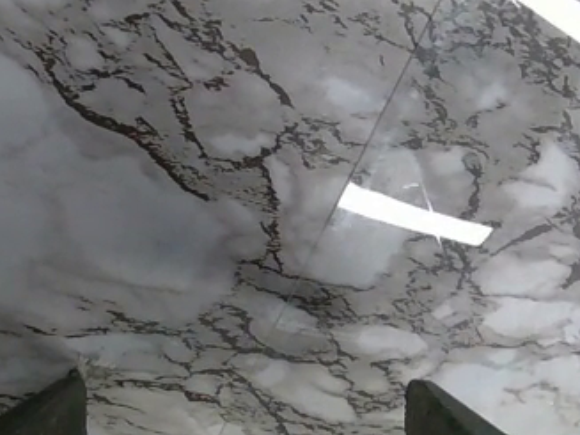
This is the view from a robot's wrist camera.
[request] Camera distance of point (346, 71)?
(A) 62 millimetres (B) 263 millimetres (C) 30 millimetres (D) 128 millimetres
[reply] (D) 128 millimetres
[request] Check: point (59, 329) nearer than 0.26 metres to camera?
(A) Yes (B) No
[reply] (A) Yes
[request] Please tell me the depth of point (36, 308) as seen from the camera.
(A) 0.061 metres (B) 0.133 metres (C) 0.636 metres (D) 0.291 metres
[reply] (B) 0.133 metres
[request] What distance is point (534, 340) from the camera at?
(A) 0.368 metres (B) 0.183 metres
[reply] (B) 0.183 metres
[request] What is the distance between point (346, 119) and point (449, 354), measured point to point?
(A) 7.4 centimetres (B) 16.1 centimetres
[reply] (A) 7.4 centimetres
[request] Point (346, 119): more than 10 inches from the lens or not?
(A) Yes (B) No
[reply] (B) No
